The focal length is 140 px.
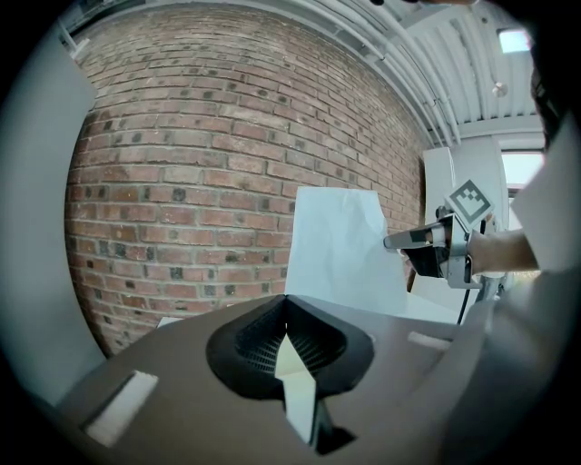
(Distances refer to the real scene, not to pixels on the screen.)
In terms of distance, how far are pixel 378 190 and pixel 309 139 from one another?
48.7 centimetres

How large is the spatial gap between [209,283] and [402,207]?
1.229m

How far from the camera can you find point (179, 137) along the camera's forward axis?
11.75 inches

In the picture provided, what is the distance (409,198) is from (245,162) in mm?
1231

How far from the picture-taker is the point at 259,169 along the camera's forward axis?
1.350 feet

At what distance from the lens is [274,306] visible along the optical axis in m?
0.092

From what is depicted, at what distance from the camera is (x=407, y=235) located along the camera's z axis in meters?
0.182

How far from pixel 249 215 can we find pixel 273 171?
0.553ft

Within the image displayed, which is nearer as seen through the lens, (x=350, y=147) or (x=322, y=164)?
(x=322, y=164)

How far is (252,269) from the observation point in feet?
1.446

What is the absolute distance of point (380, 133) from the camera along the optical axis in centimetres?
66.2

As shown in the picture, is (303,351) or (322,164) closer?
(303,351)

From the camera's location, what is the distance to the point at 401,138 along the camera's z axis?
79.9 cm

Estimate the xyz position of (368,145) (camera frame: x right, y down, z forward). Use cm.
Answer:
(43.6, -46.4, 61.2)

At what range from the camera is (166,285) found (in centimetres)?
33.0

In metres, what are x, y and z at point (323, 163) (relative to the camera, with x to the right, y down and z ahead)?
(0.143, -0.268, 0.506)

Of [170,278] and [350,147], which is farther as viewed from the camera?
[350,147]
